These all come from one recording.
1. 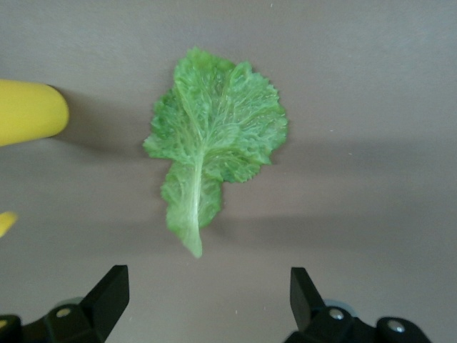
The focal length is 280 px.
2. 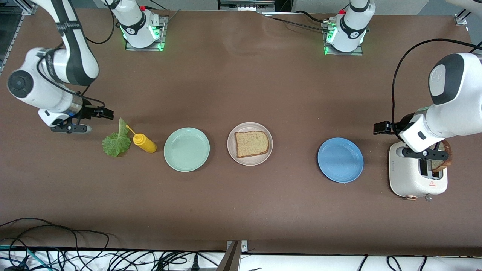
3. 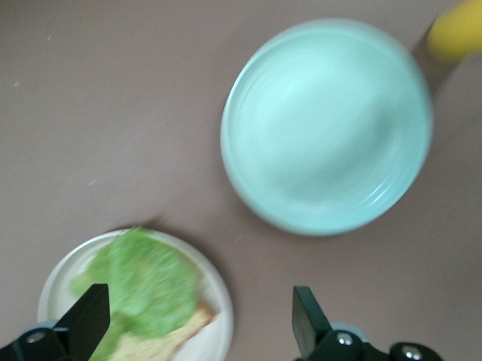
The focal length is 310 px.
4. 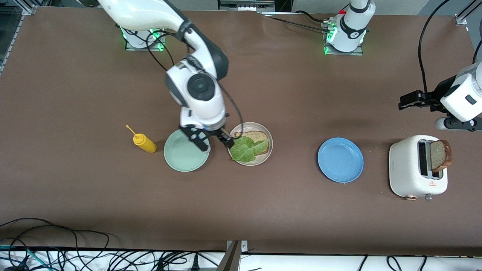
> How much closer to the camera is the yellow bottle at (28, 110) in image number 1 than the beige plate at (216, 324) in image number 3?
137 mm.
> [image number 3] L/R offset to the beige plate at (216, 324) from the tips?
3 mm to the right.
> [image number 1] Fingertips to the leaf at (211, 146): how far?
112 mm.
